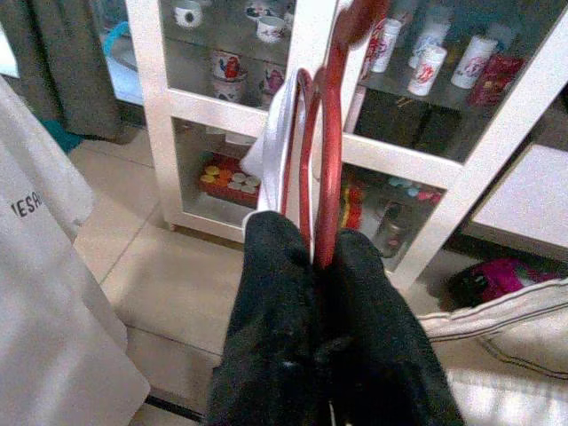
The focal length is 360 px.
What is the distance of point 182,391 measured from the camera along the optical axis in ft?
2.589

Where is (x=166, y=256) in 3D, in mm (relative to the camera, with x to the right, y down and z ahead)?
(-328, 140, 1008)

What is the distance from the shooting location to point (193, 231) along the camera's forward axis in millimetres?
1080

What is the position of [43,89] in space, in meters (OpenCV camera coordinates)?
(-0.721, -0.357, 1.079)

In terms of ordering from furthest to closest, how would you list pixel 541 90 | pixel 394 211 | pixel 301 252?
1. pixel 394 211
2. pixel 541 90
3. pixel 301 252

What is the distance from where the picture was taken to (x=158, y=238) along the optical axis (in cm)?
105.0

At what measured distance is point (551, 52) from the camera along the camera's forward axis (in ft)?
1.713

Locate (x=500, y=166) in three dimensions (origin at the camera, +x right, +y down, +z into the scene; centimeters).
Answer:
(40.3, -7.6, 65.5)

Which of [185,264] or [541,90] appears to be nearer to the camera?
[541,90]

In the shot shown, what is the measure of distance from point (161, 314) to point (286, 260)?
0.913 meters

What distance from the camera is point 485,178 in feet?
2.221

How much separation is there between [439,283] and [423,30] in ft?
2.272

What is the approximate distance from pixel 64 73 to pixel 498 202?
118.5 centimetres

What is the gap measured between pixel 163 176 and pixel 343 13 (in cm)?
88.6

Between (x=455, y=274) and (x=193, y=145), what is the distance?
2.676ft

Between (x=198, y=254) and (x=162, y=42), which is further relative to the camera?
(x=198, y=254)

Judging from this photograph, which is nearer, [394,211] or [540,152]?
[540,152]

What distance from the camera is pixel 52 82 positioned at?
1081mm

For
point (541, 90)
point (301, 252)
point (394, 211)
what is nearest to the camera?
point (301, 252)

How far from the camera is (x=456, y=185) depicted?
70.8cm

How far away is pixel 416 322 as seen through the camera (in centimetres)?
6.5

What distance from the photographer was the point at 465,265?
106.5cm

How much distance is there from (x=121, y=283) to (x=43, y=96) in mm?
644
